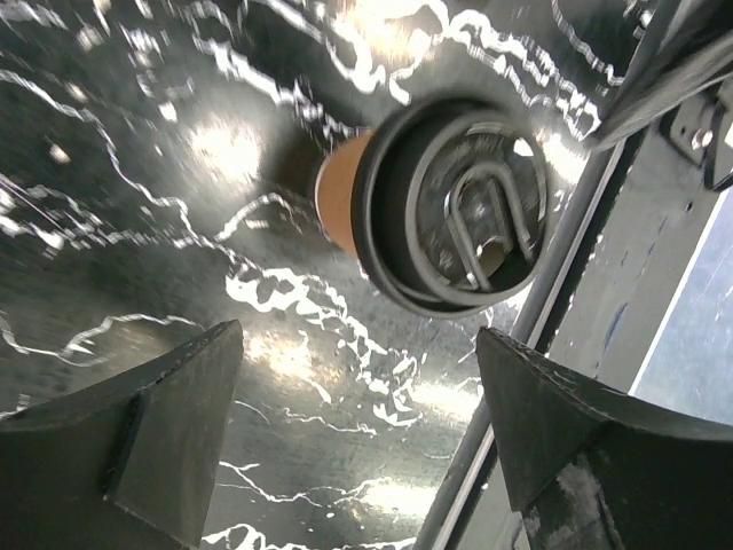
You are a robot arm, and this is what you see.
In this picture, how far from the camera is the spot at pixel [669, 368], in cm? Digits only. 42.2
Looking at this photo, what's the depth of the lidded coffee located at [449, 219], in cm? Digits only. 15.8
From this vantage point, how far off is the spot at pixel [535, 264], in cm? Digits only. 17.3
